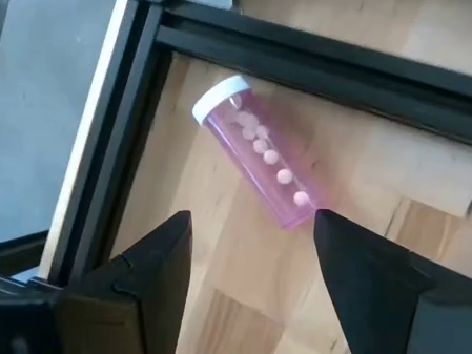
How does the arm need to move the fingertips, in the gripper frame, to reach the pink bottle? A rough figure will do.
4 millimeters right, 3 millimeters up, 43 millimeters forward.
